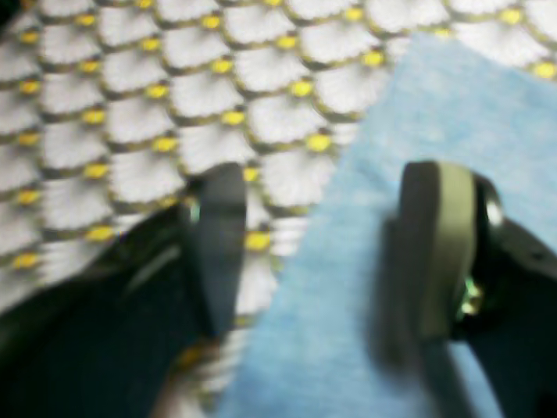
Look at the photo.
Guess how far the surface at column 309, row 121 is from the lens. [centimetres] 15.7 centimetres
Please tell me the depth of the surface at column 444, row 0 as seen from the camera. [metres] 0.161 metres
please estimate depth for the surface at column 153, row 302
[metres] 0.083 metres
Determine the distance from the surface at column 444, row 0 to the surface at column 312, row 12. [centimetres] 5.3 centimetres
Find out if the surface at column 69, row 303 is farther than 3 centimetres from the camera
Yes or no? Yes
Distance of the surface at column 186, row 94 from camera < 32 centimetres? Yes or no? Yes
